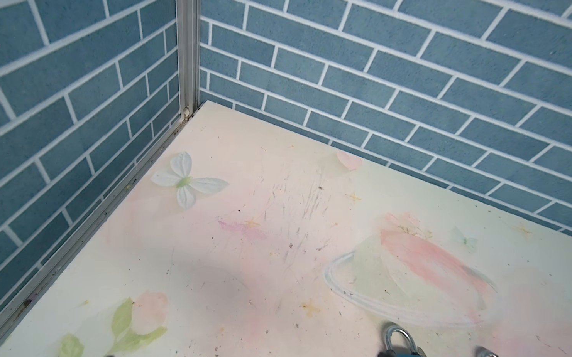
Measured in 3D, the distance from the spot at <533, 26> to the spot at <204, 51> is 48.8 cm.
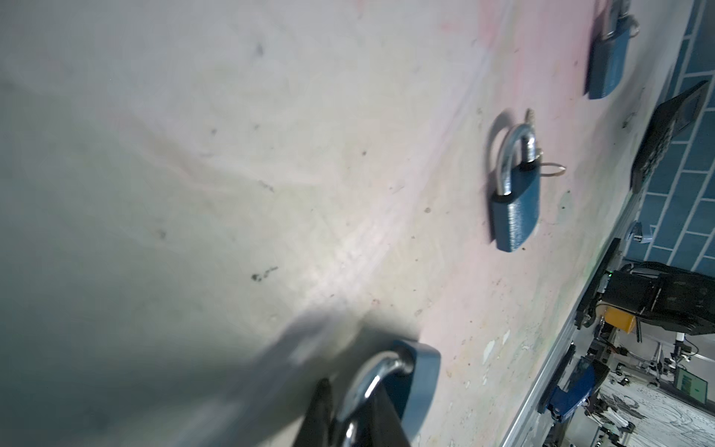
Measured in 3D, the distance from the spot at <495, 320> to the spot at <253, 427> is 19.4 cm.
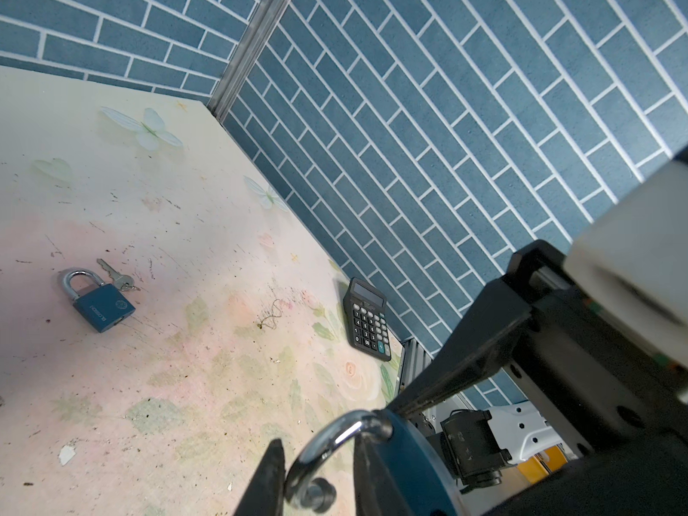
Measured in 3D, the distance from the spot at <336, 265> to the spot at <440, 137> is 32.5 cm.
